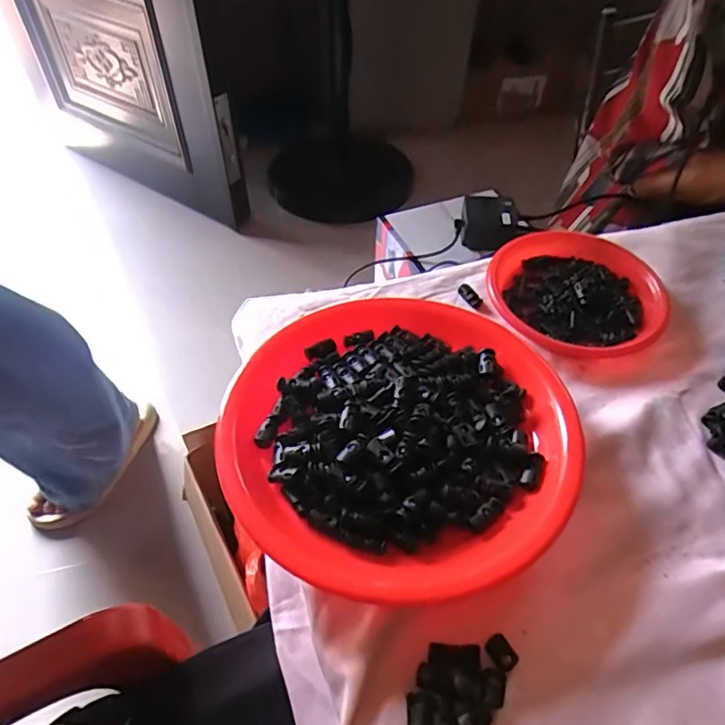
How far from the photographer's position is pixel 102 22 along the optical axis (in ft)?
3.95

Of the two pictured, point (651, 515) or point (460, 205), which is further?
point (460, 205)

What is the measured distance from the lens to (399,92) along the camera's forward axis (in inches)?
60.26

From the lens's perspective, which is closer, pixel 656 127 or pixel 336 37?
pixel 656 127

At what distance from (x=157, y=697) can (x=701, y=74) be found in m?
0.84

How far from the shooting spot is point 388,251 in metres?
0.83

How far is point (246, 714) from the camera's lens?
392 millimetres

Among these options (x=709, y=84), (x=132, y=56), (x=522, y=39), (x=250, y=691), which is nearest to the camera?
(x=250, y=691)

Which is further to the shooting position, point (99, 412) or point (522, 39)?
point (522, 39)

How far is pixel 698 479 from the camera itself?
1.348 ft

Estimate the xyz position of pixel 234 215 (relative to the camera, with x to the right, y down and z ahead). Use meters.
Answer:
(-0.358, -0.413, 1.532)

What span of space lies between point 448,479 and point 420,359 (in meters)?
0.12

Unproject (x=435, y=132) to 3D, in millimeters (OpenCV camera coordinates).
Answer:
(223, -703, 1672)

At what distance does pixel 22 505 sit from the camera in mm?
866

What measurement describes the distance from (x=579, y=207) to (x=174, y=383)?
4.883ft

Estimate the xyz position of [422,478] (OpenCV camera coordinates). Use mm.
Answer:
(41, 79, 372)

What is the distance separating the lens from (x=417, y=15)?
51.43 inches

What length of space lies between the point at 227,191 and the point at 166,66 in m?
0.45

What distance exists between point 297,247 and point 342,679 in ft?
4.26

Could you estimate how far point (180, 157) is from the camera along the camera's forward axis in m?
1.34

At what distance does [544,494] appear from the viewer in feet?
1.21

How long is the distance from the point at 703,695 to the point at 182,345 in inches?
69.27

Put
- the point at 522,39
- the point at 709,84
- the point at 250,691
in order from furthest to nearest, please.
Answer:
the point at 522,39
the point at 709,84
the point at 250,691
